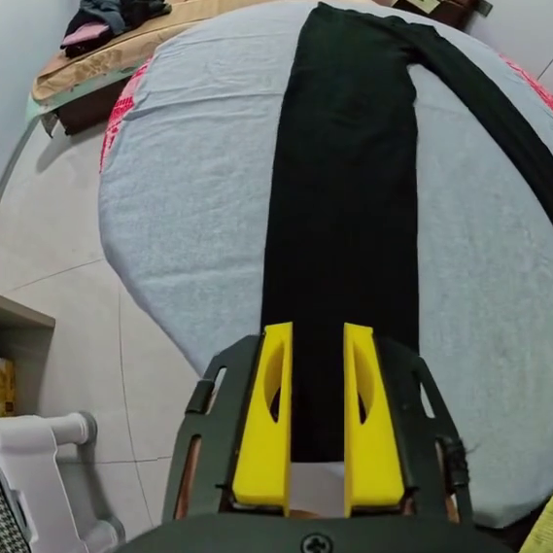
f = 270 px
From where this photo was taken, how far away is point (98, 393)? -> ~0.94 meters
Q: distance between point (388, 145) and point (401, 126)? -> ~0.05 meters
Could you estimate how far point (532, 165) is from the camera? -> ~0.31 meters
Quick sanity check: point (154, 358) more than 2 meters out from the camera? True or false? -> False
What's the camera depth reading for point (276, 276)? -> ~0.23 meters
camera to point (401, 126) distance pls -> ~0.32 meters
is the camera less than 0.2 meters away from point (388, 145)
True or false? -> False
